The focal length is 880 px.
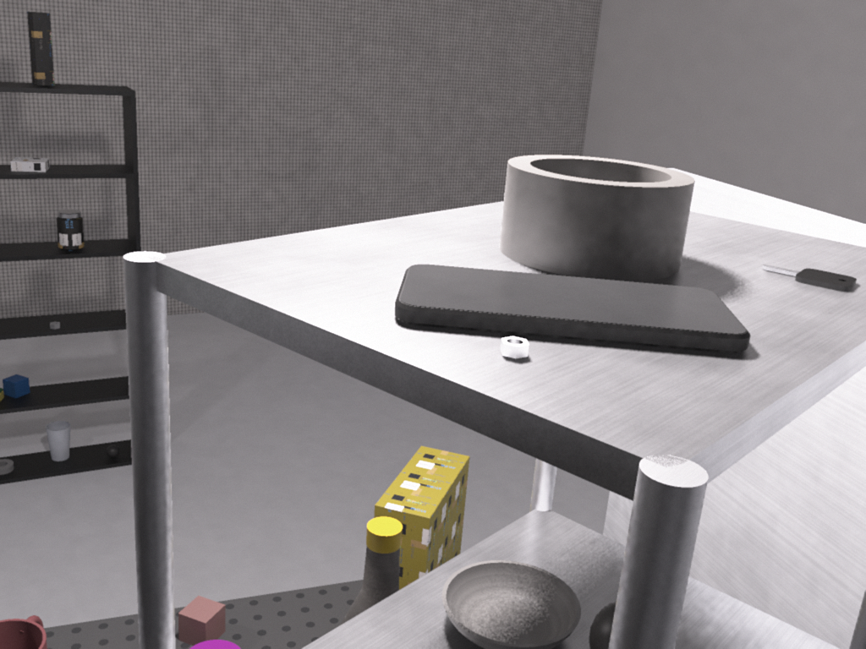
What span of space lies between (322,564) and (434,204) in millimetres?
2605

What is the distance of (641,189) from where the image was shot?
431 millimetres

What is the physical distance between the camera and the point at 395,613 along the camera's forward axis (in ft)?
2.09

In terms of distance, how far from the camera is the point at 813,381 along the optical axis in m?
0.34

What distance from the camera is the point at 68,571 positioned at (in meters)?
2.25

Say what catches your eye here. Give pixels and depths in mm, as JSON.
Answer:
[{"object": "cube", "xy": [201, 621], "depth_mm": 1013}, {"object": "key", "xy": [818, 278], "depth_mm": 469}]

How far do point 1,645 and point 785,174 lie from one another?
11.614 feet

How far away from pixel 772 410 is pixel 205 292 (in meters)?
0.24

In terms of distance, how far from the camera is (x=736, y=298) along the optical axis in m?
0.43

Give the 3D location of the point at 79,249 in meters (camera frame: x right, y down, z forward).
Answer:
(-1.022, -0.217, 2.548)

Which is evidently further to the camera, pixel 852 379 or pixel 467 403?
pixel 852 379

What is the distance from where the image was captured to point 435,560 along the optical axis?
3.335ft

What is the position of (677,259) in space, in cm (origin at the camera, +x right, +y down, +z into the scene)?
(12.9, -3.4, 46.5)

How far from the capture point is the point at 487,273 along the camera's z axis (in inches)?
16.09

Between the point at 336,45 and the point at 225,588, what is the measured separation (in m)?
2.72

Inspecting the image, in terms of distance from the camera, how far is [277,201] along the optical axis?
13.829 feet

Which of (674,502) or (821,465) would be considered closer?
(674,502)

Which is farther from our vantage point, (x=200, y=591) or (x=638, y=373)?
(x=200, y=591)
